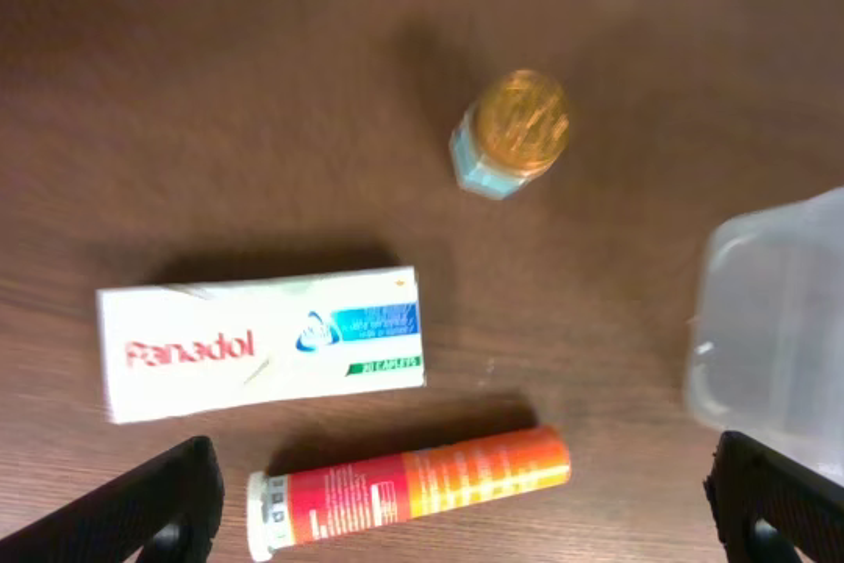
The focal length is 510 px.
**Question:** Sighting down the gripper, is the small gold-topped jar within 29 mm of that line?
Options: No | Yes
**Answer:** No

**Question:** Tell me the along-axis distance from the gripper's tips to the small gold-topped jar.
Options: 199 mm | 286 mm | 95 mm | 138 mm
**Answer:** 138 mm

**Question:** Along the direction of approach, how far does the box near <241, 343> lie ahead of the tips?
Options: 99 mm | 46 mm
**Answer:** 99 mm

**Question:** To line the hand up with the container near <324, 502>, how far left or right, and how far up or down?
Options: left 59 mm, up 99 mm | right 59 mm, up 99 mm | right 59 mm, down 99 mm | left 59 mm, down 99 mm
**Answer:** left 59 mm, down 99 mm

